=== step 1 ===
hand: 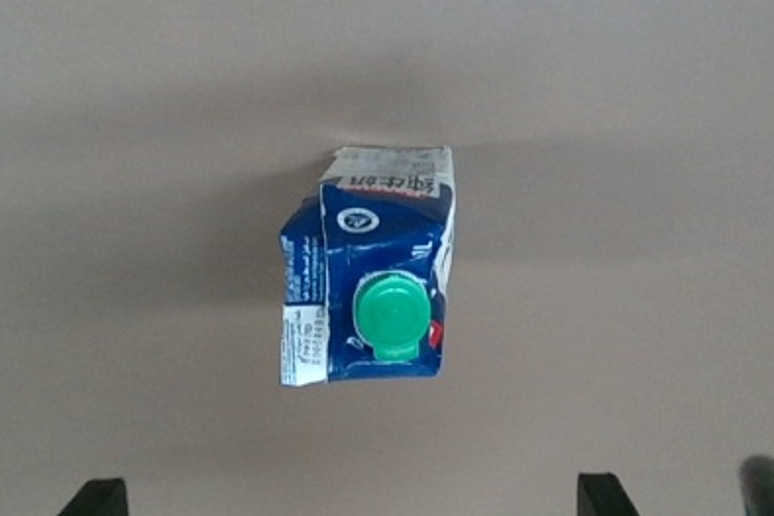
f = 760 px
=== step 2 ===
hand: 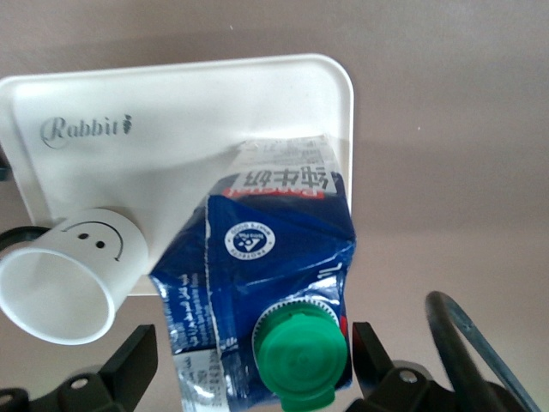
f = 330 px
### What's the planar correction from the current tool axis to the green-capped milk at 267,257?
0.7 cm to the right, then 4.9 cm up.

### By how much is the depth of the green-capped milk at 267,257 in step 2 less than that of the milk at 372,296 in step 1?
20.1 cm.

